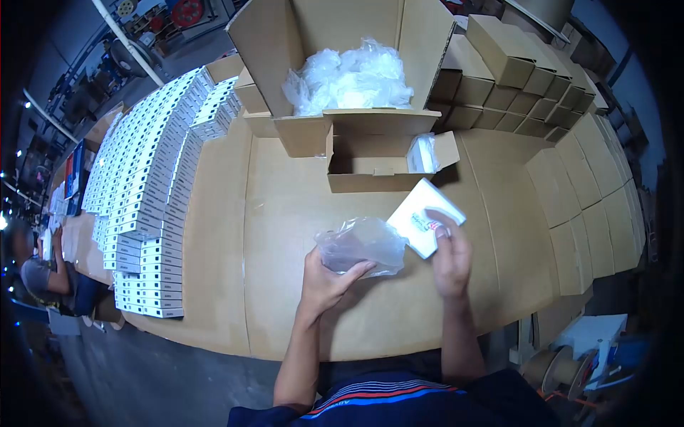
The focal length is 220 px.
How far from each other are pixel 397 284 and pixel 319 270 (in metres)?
0.205

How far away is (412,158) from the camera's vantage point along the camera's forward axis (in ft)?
1.512

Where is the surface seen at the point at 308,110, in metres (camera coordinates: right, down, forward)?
(-0.062, -0.229, 0.446)

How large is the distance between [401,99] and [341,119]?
174 mm

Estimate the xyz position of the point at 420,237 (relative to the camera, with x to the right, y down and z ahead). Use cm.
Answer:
(12.4, 3.5, 30.8)

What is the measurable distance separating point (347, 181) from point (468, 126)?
0.418m

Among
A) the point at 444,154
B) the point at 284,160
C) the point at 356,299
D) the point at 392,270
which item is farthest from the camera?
the point at 284,160

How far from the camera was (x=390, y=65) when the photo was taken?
48.8 cm

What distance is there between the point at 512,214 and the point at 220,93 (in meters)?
0.888

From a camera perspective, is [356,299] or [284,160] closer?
[356,299]

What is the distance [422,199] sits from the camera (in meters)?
0.294

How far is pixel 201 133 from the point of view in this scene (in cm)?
55.5

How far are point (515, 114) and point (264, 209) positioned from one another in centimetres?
77.0

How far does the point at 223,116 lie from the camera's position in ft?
1.811

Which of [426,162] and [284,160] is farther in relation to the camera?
[284,160]

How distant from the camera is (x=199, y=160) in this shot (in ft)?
1.866

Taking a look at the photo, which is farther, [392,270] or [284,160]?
[284,160]

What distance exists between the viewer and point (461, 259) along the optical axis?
0.859 ft

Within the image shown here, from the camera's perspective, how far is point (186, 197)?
52.3cm

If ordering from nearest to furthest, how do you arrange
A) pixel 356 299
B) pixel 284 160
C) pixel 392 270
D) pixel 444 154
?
pixel 392 270
pixel 444 154
pixel 356 299
pixel 284 160

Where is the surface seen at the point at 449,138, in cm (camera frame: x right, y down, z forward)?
(23.0, -15.4, 38.6)

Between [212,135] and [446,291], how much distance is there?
2.328ft

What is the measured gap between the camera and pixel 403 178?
401mm
